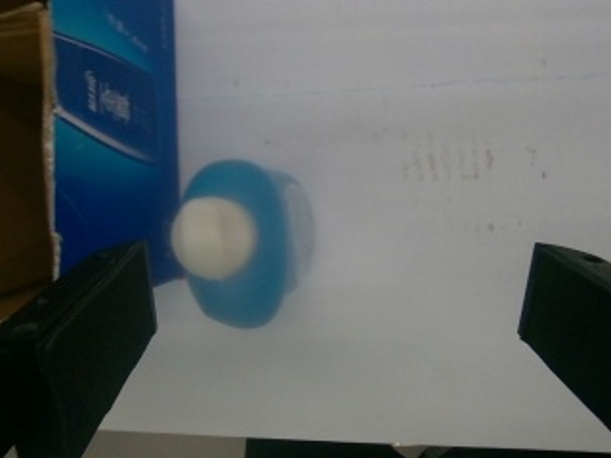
Which is it in the photo: is the box at (33, 180) to the left or to the right of the white cap at (214, 233)?
left
Okay, so there's the blue plastic bottle. Is the box at (33, 180) closer to the camera than that, or farther?
farther
The white cap at (214, 233) is staying where it is; to get the box at (33, 180) there, must it go farther from the camera or closer to it?
closer
Is the white cap at (214, 233) narrow enough for a parallel gripper with a 8 cm stroke?
yep
in this photo, which way does the box at (33, 180) have to slide to end up at the blue plastic bottle: right or left?
right
